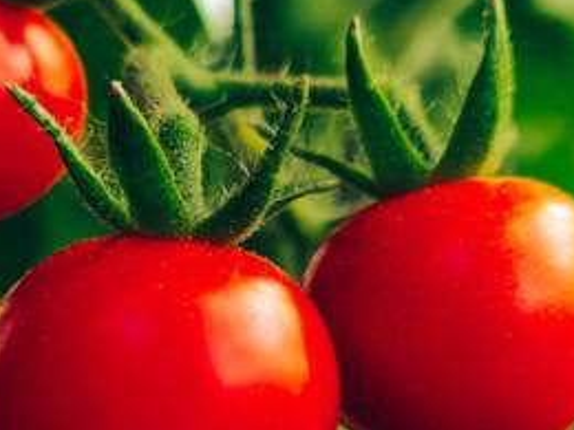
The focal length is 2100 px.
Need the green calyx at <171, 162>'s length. ~29 millimeters
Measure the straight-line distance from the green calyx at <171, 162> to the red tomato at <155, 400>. ~22 millimeters
